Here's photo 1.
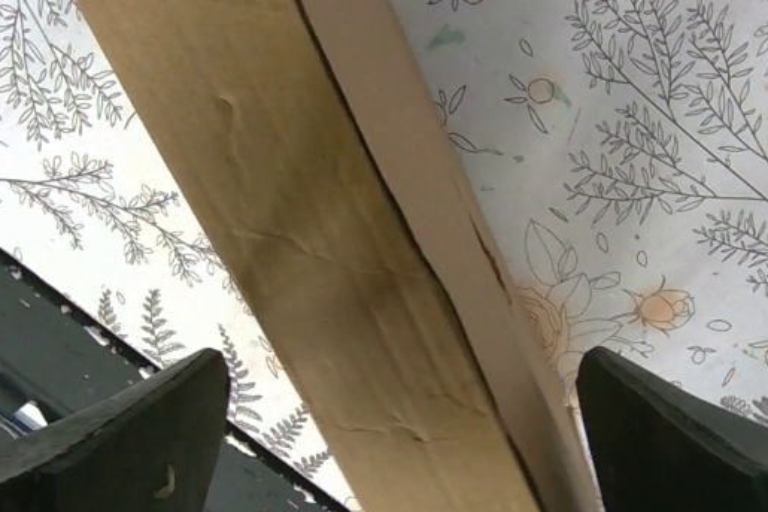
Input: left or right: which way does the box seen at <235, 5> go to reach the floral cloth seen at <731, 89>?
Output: right
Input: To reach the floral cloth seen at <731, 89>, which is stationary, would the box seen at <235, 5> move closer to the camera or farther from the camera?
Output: farther
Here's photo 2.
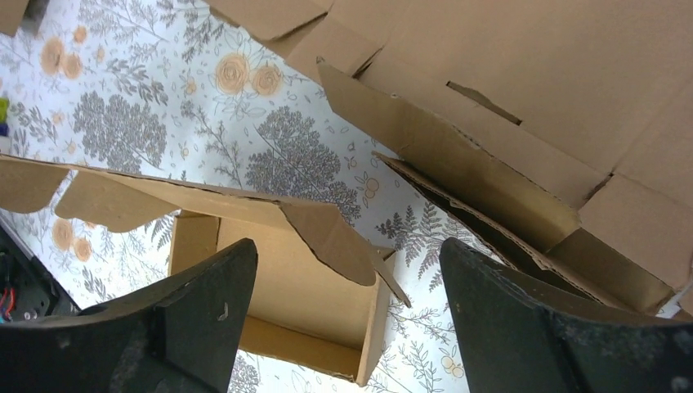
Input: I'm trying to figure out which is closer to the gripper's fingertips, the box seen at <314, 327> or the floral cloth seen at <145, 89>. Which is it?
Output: box
